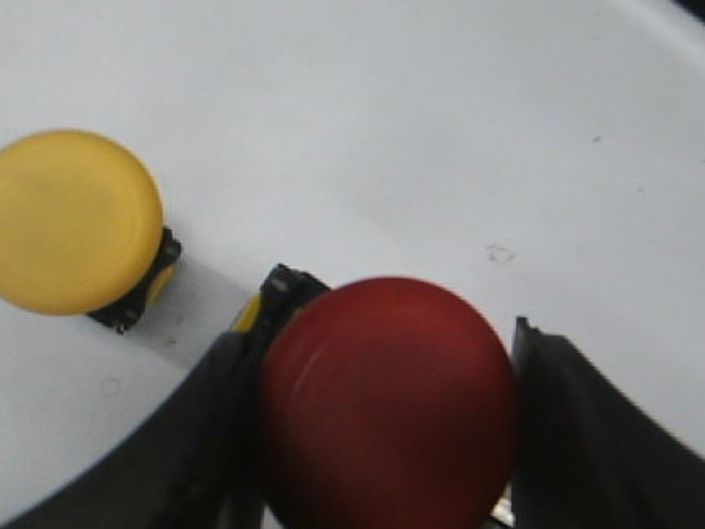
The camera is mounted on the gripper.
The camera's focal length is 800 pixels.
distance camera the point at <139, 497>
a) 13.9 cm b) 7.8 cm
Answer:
b
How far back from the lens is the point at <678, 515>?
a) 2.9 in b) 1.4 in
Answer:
a
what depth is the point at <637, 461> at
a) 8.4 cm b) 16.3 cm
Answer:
a
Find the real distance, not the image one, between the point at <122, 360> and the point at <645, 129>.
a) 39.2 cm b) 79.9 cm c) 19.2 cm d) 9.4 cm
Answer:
c
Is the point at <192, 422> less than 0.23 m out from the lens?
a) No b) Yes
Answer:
b
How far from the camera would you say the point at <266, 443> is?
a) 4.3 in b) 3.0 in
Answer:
a
